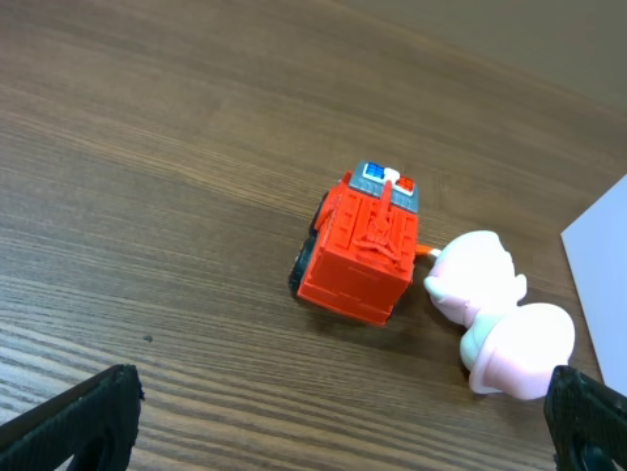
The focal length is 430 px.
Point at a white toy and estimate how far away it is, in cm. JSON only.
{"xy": [517, 340], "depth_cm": 22.2}
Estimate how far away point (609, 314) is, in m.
0.302
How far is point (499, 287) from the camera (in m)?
0.257
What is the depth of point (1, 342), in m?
0.192
